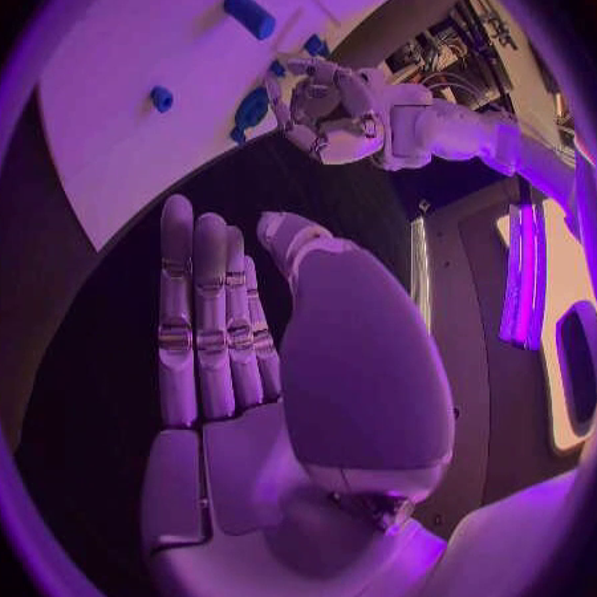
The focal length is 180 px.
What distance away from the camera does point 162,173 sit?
0.508 ft

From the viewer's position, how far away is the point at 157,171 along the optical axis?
144 millimetres

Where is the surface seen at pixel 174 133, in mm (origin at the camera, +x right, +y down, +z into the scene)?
(-124, -133, 124)

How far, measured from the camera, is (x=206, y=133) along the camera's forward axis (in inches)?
6.71

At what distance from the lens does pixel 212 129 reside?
0.174 m

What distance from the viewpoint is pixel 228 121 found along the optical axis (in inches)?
7.38

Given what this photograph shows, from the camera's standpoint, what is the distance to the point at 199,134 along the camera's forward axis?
0.528 feet

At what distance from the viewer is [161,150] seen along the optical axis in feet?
0.411

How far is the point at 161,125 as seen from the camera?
0.101 metres

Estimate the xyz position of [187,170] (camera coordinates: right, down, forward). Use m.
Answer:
(-0.157, -0.146, 0.201)

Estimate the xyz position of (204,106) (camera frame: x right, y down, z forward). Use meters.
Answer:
(-0.096, -0.160, 0.130)

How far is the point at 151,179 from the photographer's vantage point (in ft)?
0.477
